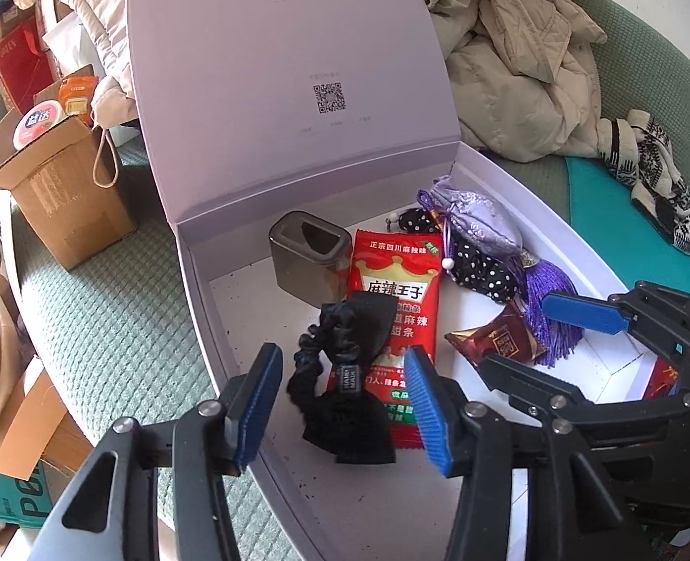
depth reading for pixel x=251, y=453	75 mm
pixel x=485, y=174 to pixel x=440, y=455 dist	264 mm
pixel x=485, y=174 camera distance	258 mm
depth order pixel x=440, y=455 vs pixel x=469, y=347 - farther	Pixel x=469, y=347
